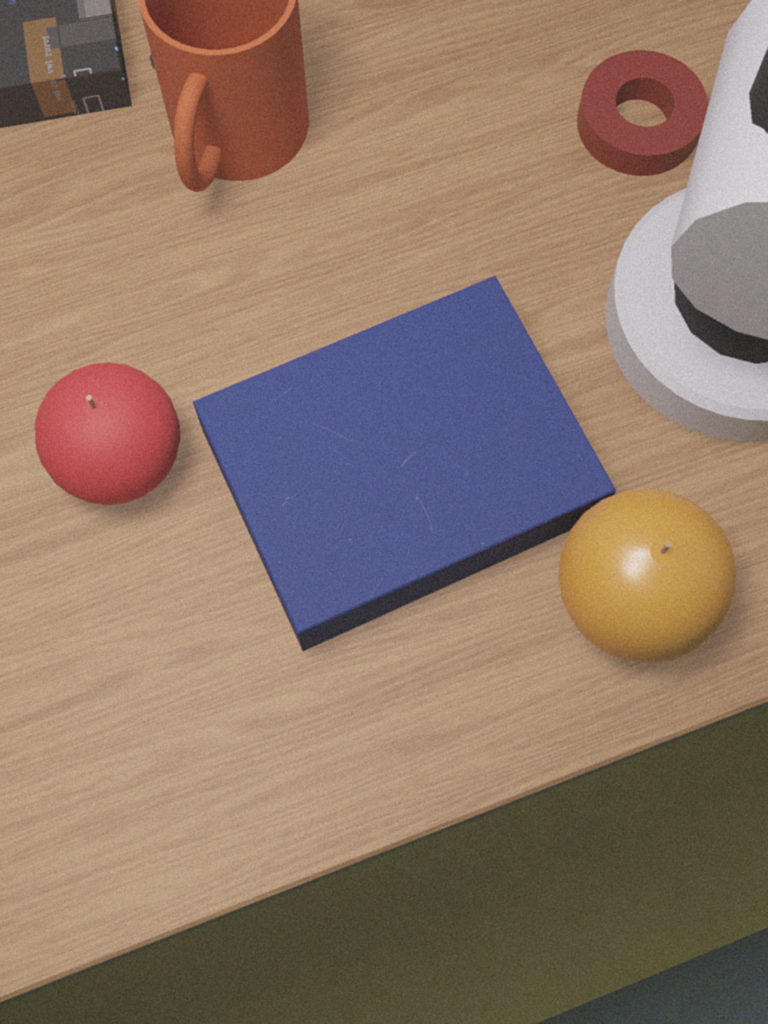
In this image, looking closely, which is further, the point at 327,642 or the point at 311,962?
the point at 311,962

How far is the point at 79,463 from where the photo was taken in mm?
573

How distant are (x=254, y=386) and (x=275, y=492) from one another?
5.6 centimetres

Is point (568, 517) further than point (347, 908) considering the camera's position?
No

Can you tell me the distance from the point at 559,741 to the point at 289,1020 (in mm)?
709

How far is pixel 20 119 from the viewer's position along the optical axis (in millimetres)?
693

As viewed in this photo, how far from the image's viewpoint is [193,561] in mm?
614

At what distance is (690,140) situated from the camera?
67.2 cm

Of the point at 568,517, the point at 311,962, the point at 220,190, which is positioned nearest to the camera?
the point at 568,517

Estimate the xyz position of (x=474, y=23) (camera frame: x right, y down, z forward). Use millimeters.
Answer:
(52, -281, 721)

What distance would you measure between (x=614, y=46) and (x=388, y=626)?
36.5cm

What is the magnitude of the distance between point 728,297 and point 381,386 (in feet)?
0.547

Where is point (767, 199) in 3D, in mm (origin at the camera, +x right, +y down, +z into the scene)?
(143, -117, 468)

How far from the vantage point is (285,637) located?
1.972ft

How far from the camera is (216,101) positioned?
622 millimetres

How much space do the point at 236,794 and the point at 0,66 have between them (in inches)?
15.93

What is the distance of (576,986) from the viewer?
117.7 centimetres

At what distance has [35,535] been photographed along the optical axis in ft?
2.028

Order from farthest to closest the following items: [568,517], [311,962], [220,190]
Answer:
[311,962], [220,190], [568,517]

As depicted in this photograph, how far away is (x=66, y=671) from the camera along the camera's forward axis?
1.954 ft

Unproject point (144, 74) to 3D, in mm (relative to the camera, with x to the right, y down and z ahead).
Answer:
(-136, -248, 709)

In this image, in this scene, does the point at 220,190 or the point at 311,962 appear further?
the point at 311,962

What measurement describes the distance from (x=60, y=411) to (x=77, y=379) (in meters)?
0.018
